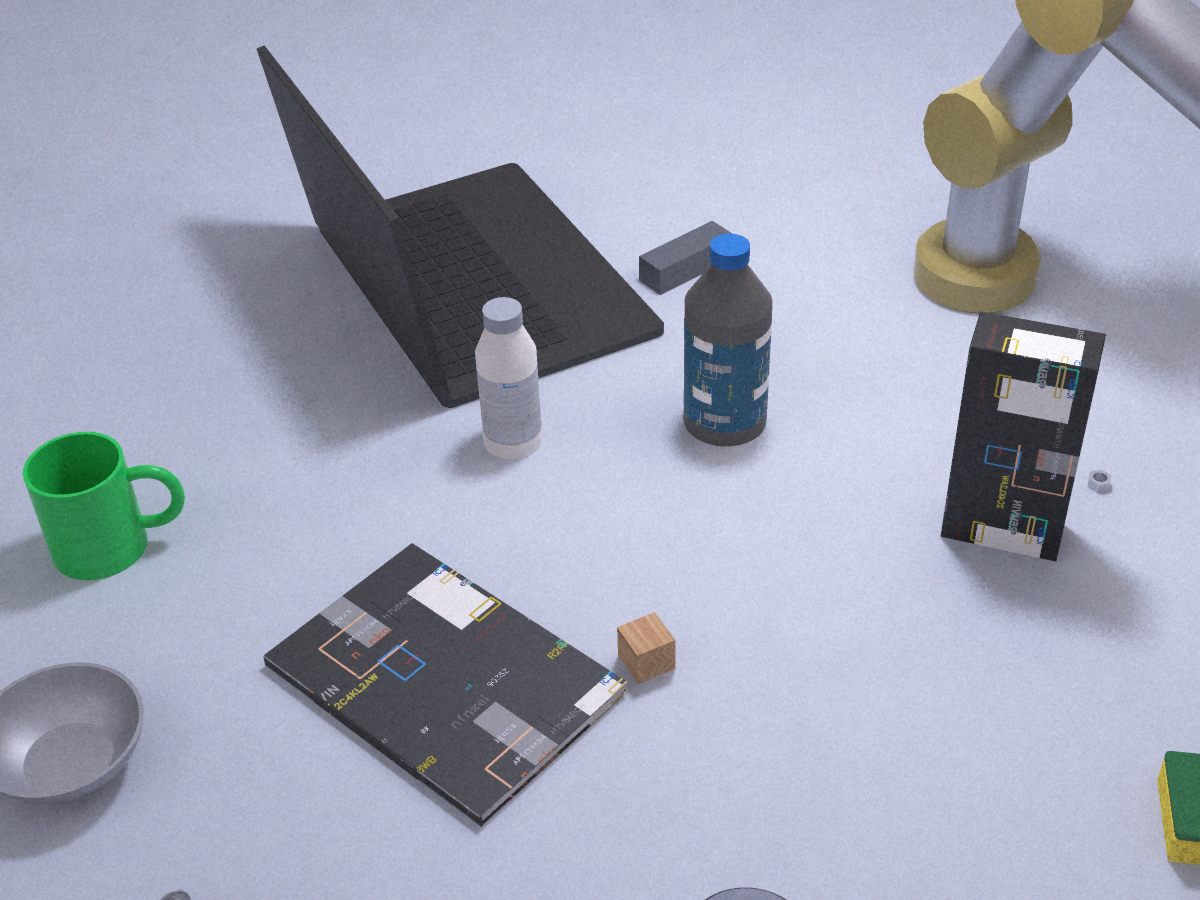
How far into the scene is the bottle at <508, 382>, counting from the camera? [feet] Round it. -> 4 ft or so.
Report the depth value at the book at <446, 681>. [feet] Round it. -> It's roughly 4 ft from the lens.
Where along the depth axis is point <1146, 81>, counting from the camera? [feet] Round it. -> It's roughly 4 ft from the lens.
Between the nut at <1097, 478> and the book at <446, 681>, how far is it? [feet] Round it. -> Best guess: 2 ft.
